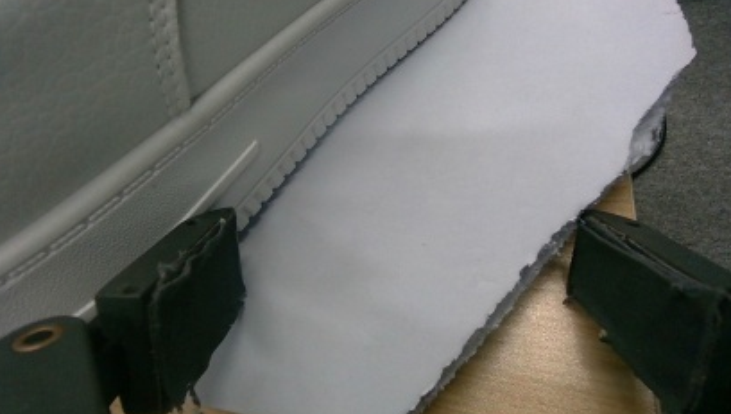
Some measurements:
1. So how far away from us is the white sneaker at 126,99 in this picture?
0.071 metres
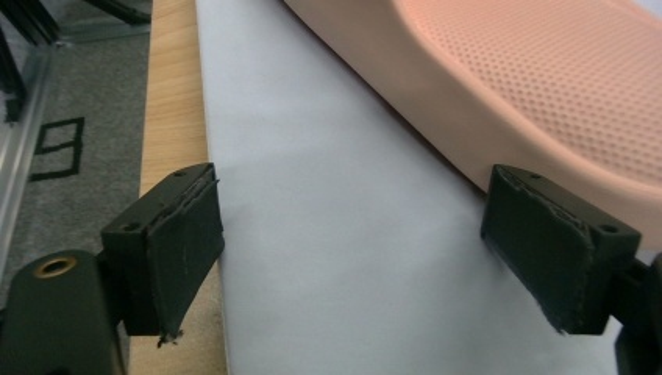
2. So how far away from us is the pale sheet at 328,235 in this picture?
0.110 metres
